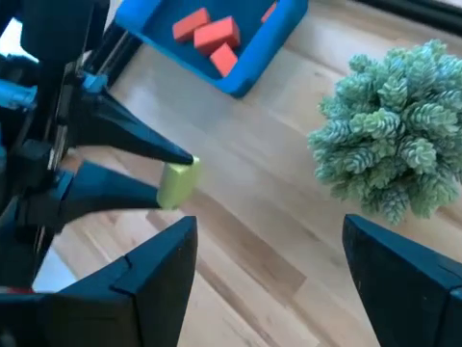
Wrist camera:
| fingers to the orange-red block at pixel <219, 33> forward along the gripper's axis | 387 millimetres. |
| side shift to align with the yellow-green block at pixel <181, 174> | Left 52 millimetres. |
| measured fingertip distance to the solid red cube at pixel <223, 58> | 369 millimetres. |
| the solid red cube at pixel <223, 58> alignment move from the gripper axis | Left 39 millimetres / up 53 millimetres. |
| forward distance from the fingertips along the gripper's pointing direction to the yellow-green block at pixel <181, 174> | 97 millimetres. |
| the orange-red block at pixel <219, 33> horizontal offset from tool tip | Left 45 millimetres. |
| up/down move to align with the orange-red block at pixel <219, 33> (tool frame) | Up 87 millimetres. |
